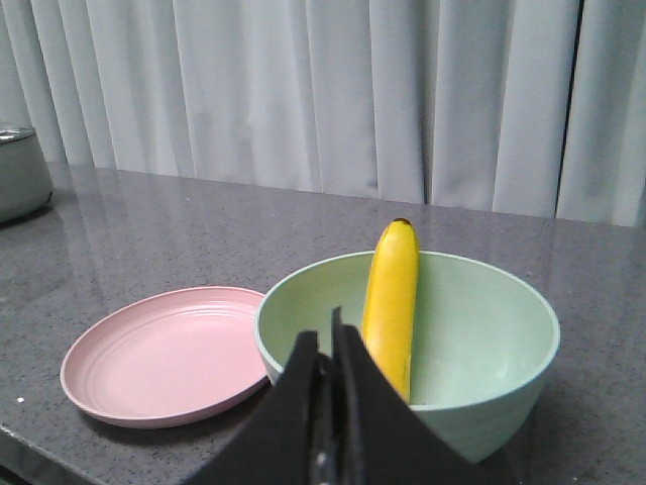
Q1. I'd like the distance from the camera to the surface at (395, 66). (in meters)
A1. 0.77 m.

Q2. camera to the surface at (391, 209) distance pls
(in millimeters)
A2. 826 mm.

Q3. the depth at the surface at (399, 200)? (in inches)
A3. 34 in.

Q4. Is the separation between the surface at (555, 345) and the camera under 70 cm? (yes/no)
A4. Yes.

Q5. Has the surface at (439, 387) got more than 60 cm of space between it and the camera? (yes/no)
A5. No.

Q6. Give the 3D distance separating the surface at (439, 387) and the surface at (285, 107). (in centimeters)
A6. 64 cm.

